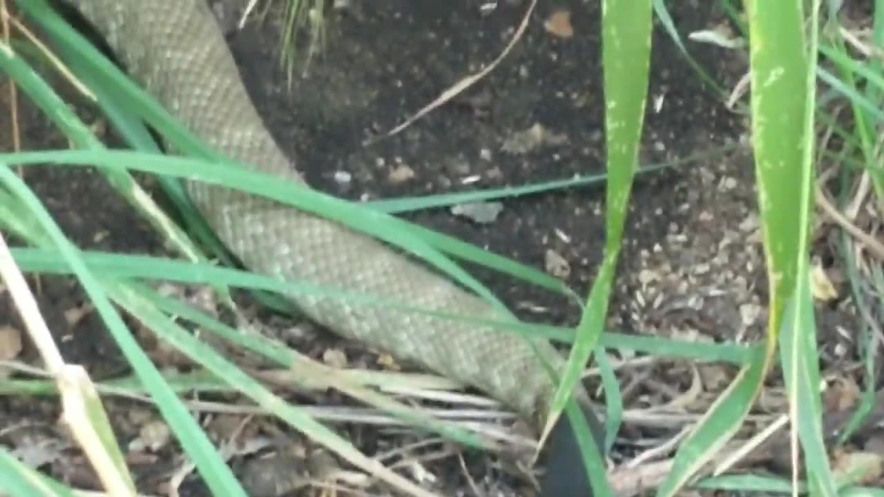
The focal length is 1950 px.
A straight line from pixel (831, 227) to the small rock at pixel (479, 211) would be 14.3 cm long.
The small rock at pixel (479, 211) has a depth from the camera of 79.8 cm.
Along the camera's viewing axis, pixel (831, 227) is 79.2 cm out.
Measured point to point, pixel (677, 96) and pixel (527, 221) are 9.1 cm apart.
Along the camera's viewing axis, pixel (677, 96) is 82.9 cm out.
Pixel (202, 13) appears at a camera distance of 82.8 cm.
